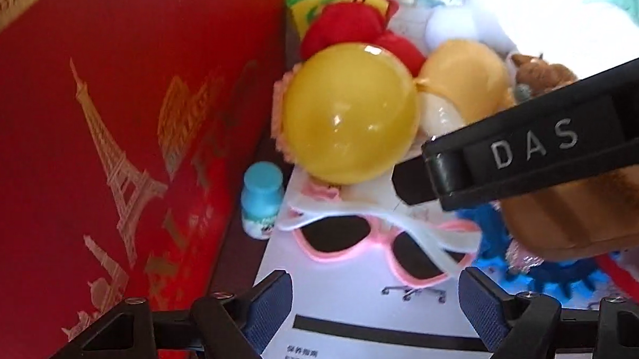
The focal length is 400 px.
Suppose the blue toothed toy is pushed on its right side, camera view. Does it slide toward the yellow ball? Yes.
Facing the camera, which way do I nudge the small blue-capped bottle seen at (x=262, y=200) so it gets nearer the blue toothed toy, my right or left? Left.
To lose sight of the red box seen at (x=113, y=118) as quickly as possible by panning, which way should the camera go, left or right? Right.
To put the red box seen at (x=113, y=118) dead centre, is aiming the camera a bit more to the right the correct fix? No.
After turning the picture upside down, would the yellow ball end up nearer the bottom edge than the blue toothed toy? Yes.
